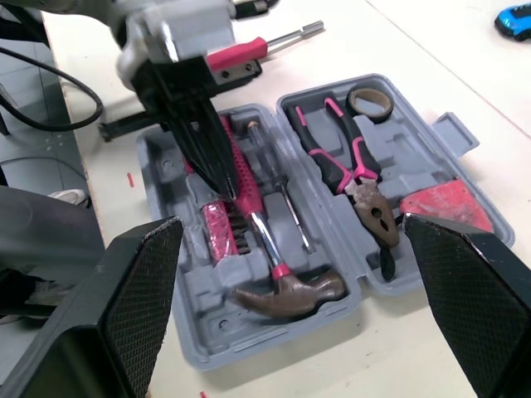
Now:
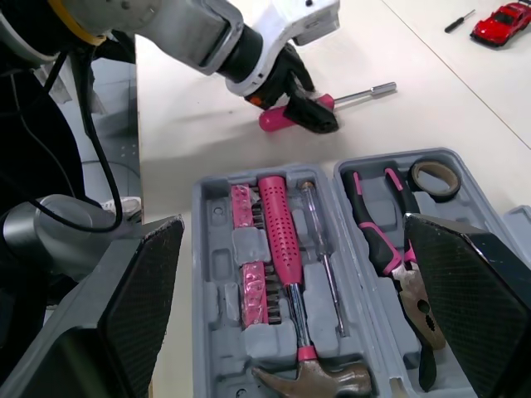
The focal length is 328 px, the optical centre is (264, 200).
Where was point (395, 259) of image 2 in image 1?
[346, 177]
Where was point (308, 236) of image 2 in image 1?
[262, 171]
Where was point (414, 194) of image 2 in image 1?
[354, 119]
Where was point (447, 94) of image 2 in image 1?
[370, 27]
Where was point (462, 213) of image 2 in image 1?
[398, 130]
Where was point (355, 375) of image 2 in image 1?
[330, 280]
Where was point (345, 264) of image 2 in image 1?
[301, 188]
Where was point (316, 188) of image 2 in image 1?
[262, 126]
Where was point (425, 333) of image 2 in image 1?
[381, 235]
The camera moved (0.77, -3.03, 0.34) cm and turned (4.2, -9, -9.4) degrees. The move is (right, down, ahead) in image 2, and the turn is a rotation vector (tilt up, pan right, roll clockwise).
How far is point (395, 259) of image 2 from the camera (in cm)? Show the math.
Match in image 1: (346, 177)
Lens distortion: small
With the camera's turn undone = (346, 177) rotated by (-4.2, 9, 9.4) degrees = (404, 219)
Parallax in y = 219 - 259 = -40 px
Pixels from centre = 219 - 200 = 19 px
Depth = (focal length * move down - pixels from centre * move ahead) / parallax = (328 * (-3.03) - 19 * 0.34) / (-40) = (-993.84 - 6.46) / (-40) = -1000.3 / (-40) = 25.0 cm
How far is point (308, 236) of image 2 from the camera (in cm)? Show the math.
Match in image 1: (262, 171)
Lens distortion: small
With the camera's turn undone = (262, 171) rotated by (-4.2, 9, 9.4) degrees = (316, 199)
Parallax in y = 199 - 236 = -37 px
Pixels from centre = 199 - 200 = -1 px
Depth = (focal length * move down - pixels from centre * move ahead) / parallax = (328 * (-3.03) - (-1) * 0.34) / (-37) = (-993.84 - (-0.34)) / (-37) = -993.5 / (-37) = 26.9 cm
